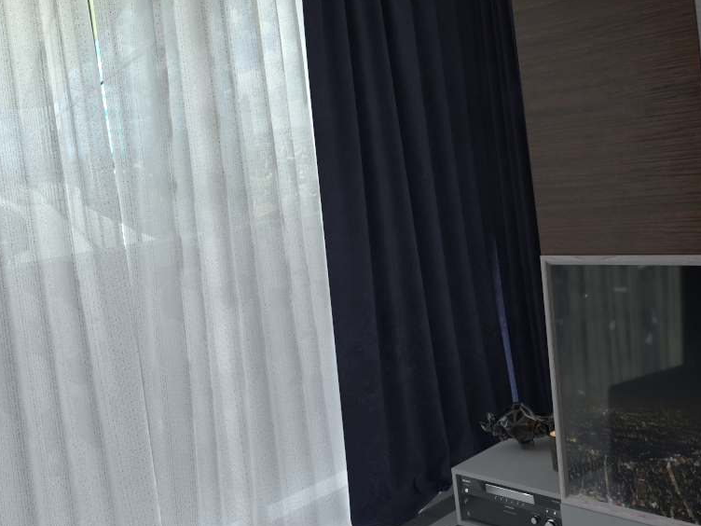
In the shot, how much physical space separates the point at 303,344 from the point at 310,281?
0.26 metres

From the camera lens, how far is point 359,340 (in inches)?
139

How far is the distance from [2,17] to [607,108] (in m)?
1.80

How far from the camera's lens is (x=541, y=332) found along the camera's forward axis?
4077mm

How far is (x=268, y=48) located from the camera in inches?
127

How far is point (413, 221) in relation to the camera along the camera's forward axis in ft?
12.2

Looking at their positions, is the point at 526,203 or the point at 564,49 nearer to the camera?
the point at 564,49

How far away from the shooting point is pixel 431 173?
379 cm

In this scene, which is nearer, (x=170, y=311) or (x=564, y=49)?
(x=564, y=49)

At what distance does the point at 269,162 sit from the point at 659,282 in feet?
5.09

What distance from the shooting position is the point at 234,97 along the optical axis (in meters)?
3.07

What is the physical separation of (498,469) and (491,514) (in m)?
0.14

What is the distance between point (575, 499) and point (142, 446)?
4.59ft

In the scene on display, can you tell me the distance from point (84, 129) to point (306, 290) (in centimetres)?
112

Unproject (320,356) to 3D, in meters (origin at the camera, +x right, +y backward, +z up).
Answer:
(-0.13, -3.45, -0.38)

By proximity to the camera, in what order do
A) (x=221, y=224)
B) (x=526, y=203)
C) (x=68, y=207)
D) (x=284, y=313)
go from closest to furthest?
1. (x=68, y=207)
2. (x=221, y=224)
3. (x=284, y=313)
4. (x=526, y=203)

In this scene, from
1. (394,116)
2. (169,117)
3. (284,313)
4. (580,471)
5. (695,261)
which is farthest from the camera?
(394,116)

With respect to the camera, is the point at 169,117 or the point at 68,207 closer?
the point at 68,207

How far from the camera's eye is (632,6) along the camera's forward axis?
207 cm

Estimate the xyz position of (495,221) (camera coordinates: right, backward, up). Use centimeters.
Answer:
(73, -420, 21)

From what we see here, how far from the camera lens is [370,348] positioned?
355 centimetres

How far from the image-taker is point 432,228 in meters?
3.81

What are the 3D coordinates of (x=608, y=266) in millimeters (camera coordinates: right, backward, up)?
(685, -2248, -6)
